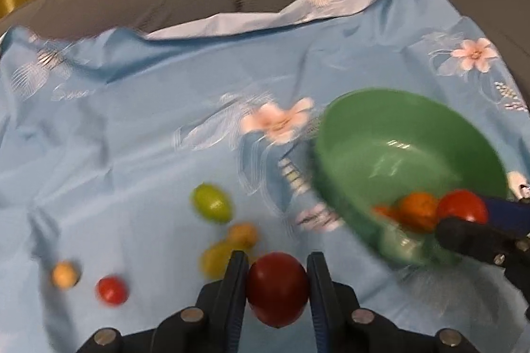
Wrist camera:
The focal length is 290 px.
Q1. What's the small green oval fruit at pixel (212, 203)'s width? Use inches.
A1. 1.2

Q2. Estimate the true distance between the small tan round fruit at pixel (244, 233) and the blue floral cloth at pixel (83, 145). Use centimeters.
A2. 24.3

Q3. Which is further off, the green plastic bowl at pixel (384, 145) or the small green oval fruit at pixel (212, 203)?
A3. green plastic bowl

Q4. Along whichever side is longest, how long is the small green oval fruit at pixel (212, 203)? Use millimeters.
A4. 46

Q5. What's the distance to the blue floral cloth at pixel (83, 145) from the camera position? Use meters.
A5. 0.305

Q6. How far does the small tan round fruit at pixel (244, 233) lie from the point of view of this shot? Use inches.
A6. 9.9

